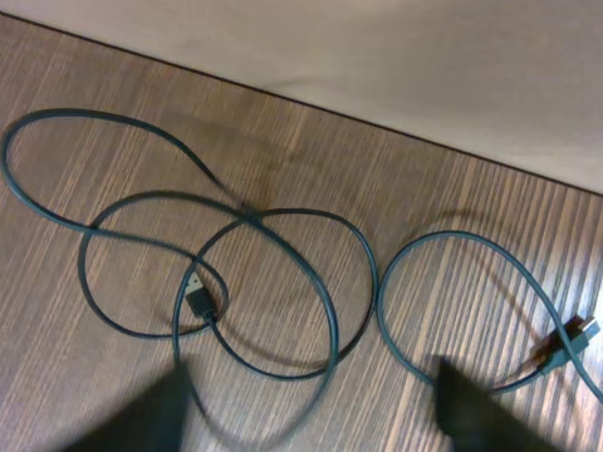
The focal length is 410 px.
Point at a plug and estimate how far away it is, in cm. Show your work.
Position in the image: (199, 296)
Edges: (189, 280), (212, 321)
Size in the image = √((212 - 189)² + (321 - 280)²) = 47 px
True size ≈ 3.3 cm
Depth = focal length · true size / size in the image = 410 · 3.3 / 47 = 28.8 cm
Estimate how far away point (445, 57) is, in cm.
18.5
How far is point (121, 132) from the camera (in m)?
0.298
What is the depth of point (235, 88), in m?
0.299
